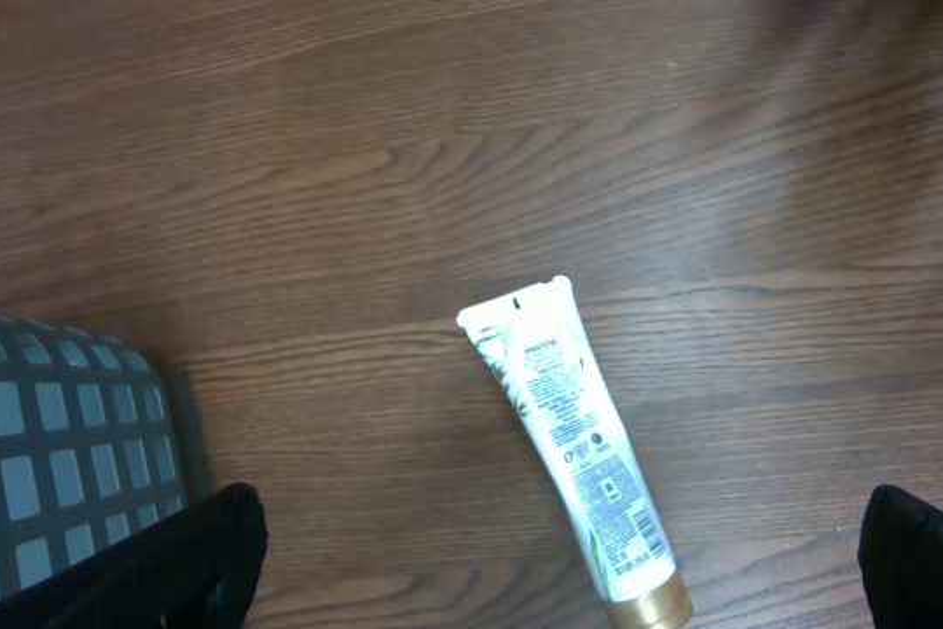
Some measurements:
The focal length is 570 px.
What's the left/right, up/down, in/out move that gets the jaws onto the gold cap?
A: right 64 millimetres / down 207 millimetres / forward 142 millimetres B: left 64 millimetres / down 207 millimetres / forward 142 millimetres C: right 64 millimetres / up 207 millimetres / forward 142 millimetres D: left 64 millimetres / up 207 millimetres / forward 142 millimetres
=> A
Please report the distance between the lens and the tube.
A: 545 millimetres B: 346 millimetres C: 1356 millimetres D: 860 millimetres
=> B
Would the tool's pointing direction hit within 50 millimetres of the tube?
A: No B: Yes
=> A
